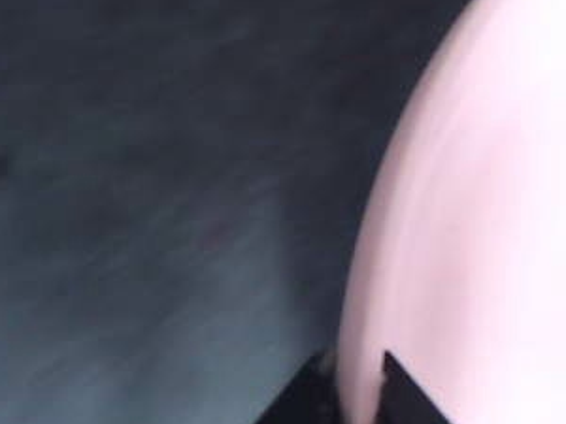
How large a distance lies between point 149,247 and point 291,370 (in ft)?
0.130

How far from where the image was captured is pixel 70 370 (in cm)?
16.4

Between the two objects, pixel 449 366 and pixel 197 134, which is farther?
pixel 197 134

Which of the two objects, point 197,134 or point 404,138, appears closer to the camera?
point 404,138

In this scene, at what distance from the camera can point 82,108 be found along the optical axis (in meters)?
0.165

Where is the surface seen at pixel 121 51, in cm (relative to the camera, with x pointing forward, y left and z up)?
(16.7, 3.1, 3.1)

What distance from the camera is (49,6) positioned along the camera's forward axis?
163mm

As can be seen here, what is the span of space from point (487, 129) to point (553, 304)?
38mm

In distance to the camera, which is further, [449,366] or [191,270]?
[191,270]

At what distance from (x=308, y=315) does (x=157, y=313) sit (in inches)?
1.27

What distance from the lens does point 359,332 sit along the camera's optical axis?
10.6 centimetres

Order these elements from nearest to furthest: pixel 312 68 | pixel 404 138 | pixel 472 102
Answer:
pixel 404 138 → pixel 472 102 → pixel 312 68

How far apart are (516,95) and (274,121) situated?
5.0 cm

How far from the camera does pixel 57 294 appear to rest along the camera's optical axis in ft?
0.536

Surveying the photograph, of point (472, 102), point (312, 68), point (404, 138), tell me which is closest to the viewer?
point (404, 138)

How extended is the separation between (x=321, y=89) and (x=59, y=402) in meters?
0.081

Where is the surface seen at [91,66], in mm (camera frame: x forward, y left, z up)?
(165, 36, 28)

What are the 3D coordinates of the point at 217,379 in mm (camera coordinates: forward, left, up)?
(175, 13, -34)

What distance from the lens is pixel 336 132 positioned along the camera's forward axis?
0.606 ft

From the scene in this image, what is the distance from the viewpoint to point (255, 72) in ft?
0.584

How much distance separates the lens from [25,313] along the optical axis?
0.529 feet

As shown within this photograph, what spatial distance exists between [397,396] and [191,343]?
0.075 metres

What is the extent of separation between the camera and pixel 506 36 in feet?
0.531
